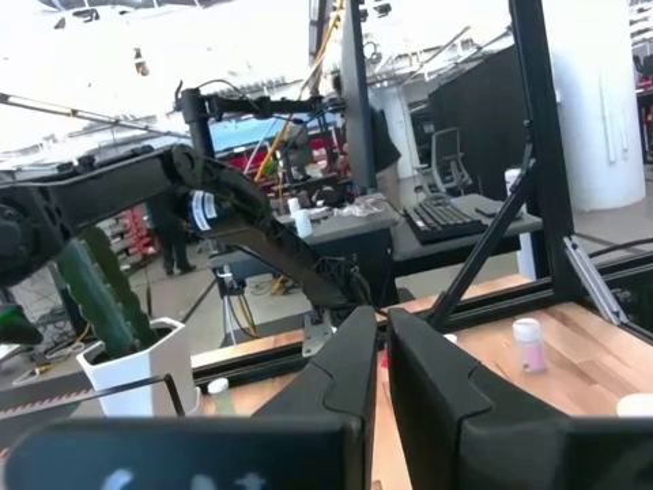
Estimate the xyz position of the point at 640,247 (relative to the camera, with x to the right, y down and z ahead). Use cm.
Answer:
(61.1, 0.4, 83.1)

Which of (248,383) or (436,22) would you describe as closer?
(248,383)

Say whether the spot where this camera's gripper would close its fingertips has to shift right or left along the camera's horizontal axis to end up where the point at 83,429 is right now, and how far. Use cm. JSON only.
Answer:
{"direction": "left", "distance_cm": 3.3}

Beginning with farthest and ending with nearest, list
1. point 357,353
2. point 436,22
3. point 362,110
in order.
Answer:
point 436,22 > point 362,110 > point 357,353

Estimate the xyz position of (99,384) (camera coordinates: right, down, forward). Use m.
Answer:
(-0.288, 0.177, 0.564)

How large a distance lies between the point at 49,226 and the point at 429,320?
54.9 cm

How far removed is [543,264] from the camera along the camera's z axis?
2.523 ft

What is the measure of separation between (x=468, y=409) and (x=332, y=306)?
63.0 cm

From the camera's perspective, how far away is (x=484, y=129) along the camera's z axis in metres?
3.123

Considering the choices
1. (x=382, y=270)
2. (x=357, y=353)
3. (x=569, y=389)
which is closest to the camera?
(x=357, y=353)

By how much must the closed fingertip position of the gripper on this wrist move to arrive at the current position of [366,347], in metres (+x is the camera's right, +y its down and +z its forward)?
(-0.007, -0.001, -0.029)

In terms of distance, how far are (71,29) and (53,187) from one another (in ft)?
14.298

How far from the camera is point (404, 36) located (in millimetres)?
3785

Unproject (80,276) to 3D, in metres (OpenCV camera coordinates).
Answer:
(-0.315, 0.041, 0.573)

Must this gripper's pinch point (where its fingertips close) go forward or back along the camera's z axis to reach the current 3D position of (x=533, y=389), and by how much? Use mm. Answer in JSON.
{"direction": "forward", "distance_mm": 394}

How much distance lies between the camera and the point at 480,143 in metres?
3.173

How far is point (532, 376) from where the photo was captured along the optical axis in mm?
531

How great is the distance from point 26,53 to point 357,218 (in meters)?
4.035

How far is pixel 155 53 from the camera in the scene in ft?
12.798

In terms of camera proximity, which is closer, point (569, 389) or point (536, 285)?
point (569, 389)

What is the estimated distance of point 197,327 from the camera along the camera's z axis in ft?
10.433

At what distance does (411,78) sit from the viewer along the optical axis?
152.09 inches

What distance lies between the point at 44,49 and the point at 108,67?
1.650 ft

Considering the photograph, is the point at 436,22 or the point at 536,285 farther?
the point at 436,22

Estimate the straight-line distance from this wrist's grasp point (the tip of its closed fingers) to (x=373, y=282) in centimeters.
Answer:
90.6

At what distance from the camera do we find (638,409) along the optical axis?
30.7cm

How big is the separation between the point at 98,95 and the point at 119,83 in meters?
0.212
